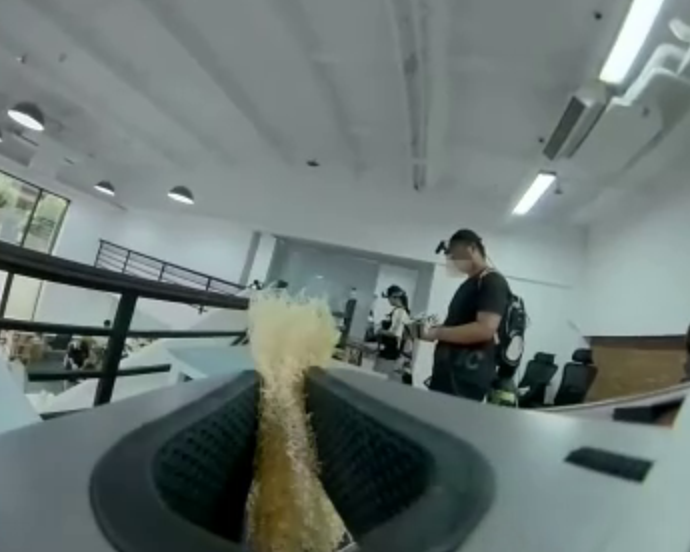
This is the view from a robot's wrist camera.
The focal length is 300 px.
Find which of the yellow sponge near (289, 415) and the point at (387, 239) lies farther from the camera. The point at (387, 239)
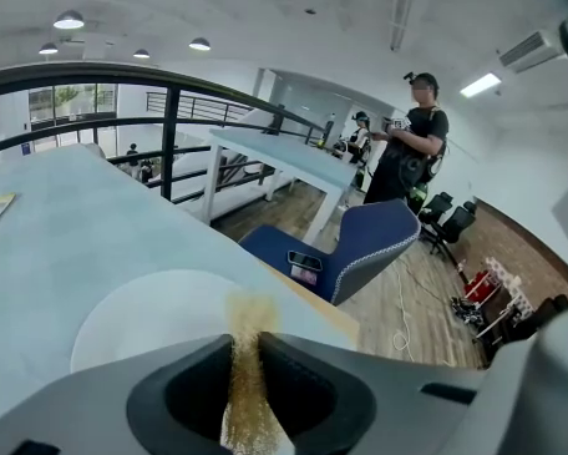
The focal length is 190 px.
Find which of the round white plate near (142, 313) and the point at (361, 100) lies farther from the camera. The point at (361, 100)
